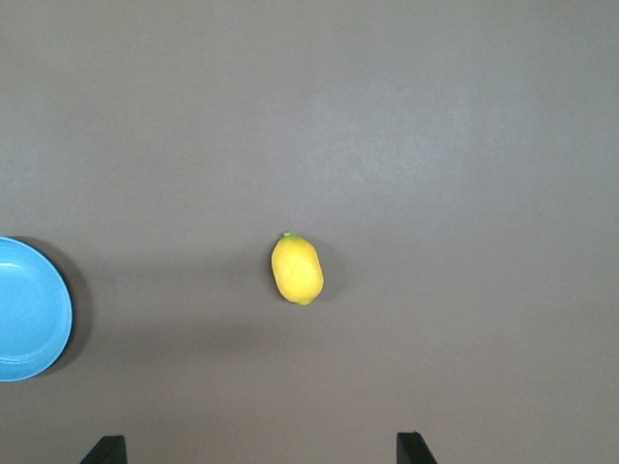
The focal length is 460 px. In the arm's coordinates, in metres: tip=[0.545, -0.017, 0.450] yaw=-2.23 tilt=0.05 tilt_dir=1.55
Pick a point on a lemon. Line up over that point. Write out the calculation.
Lemon: at (297, 269)
Spot straight below the gripper: (294, 275)
Offset right in the picture ≈ 0.003 m
Offset up in the picture ≈ 0.006 m
Picture right, in the arm's axes = (cos(yaw), sin(yaw)) = (cos(-2.23), sin(-2.23)) = (-0.612, -0.790)
Picture up, in the arm's axes = (-sin(yaw), cos(yaw)) = (0.790, -0.612)
Move = offset right × picture right + offset up × picture up = 0.003 × (-0.612, -0.790) + 0.006 × (0.790, -0.612) = (0.003, -0.006) m
Goal = tip + move = (0.545, -0.017) + (0.003, -0.006) = (0.548, -0.023) m
Length of the move = √(0.003² + (-0.006)²) = 0.007 m
Lined up before the move (within 0.02 m)? 0.007 < 0.02, so yes
